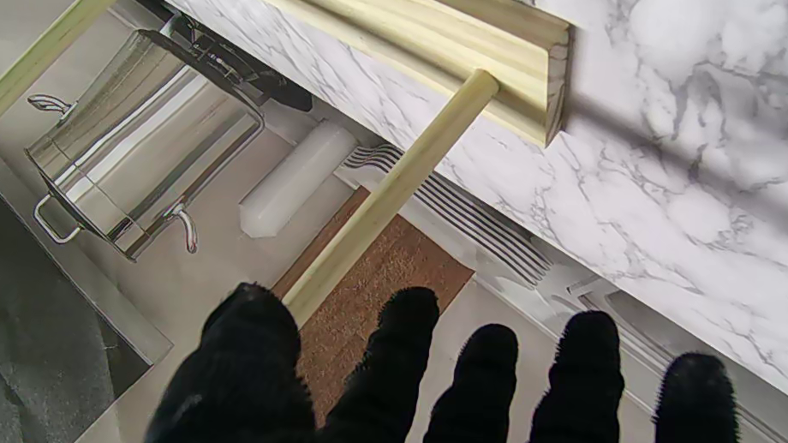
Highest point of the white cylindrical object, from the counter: 6 inches
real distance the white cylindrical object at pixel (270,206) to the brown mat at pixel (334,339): 7 inches
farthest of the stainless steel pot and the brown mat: The stainless steel pot
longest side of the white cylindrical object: 6 inches
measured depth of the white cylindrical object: 21 inches
